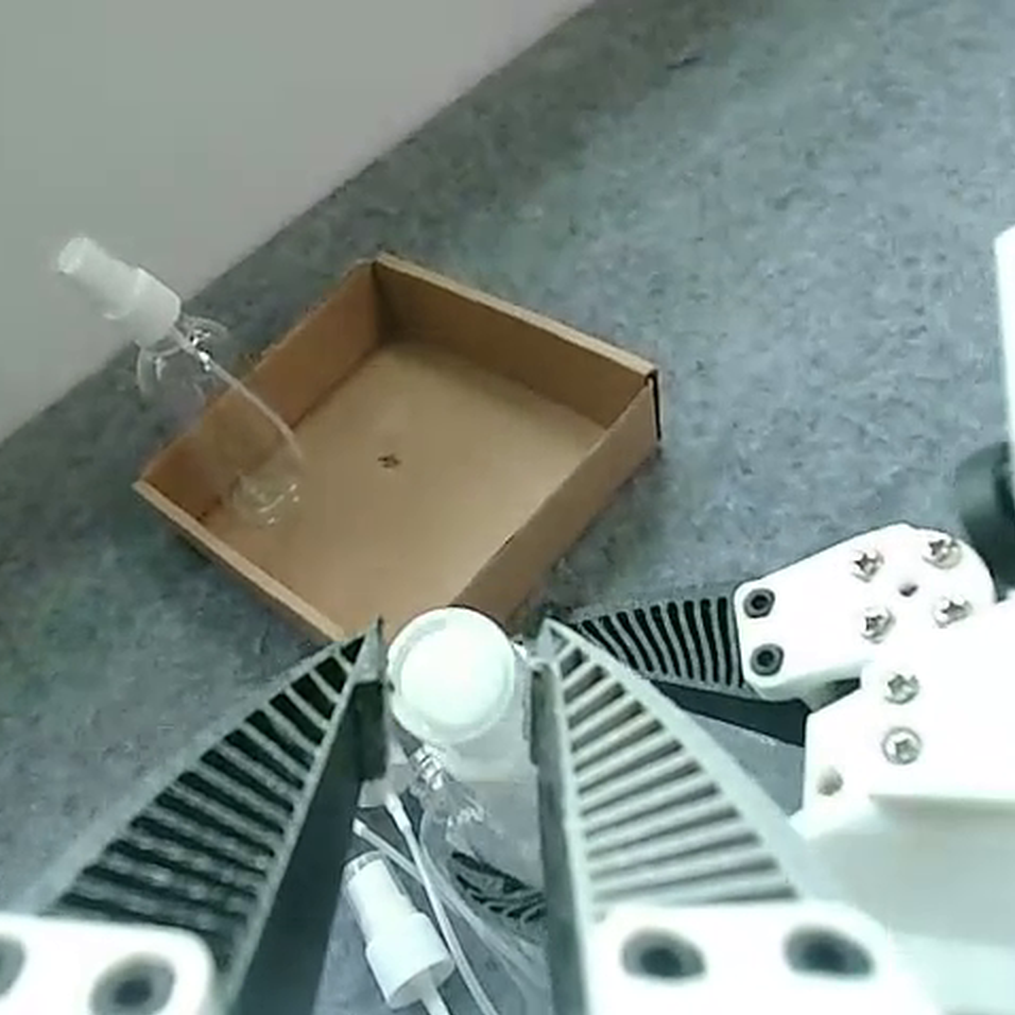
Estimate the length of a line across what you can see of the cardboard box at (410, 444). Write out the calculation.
Real span ≈ 15.5 cm
Opposite edges: (274, 603), (525, 312)
Span in pixels = √((525 − 274)² + (603 − 312)²) = 384 px
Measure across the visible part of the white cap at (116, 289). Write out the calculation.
Real span ≈ 1.9 cm
Opposite edges: (97, 311), (135, 268)
Span in pixels = √((135 − 97)² + (311 − 268)²) = 57 px
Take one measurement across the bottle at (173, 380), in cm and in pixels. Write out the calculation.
Real span ≈ 3.3 cm
Opposite edges: (148, 398), (220, 349)
Span in pixels = √((220 − 148)² + (398 − 349)²) = 87 px
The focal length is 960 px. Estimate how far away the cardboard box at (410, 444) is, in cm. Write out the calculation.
Depth = focal length × real span ÷ span in pixels = 960 × 15.5 ÷ 384 = 38.8 cm
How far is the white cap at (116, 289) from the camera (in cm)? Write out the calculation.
Depth = focal length × real span ÷ span in pixels = 960 × 1.9 ÷ 57 = 32.0 cm
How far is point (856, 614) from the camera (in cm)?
14.1
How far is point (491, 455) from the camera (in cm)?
40.5
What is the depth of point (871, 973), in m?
0.072
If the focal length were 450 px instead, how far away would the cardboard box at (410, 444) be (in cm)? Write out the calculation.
Depth = focal length × real span ÷ span in pixels = 450 × 15.5 ÷ 384 = 18.2 cm
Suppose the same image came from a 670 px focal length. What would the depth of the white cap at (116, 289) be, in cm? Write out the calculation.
Depth = focal length × real span ÷ span in pixels = 670 × 1.9 ÷ 57 = 22.3 cm
